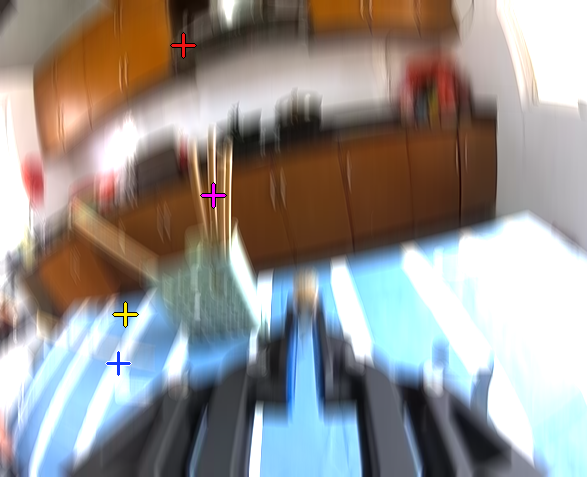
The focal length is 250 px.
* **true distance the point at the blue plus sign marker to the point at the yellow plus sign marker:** 16 cm
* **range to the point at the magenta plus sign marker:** 23 cm
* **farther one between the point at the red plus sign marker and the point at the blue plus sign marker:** the point at the red plus sign marker
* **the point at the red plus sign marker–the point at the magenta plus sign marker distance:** 164 cm
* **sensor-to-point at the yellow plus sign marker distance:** 46 cm
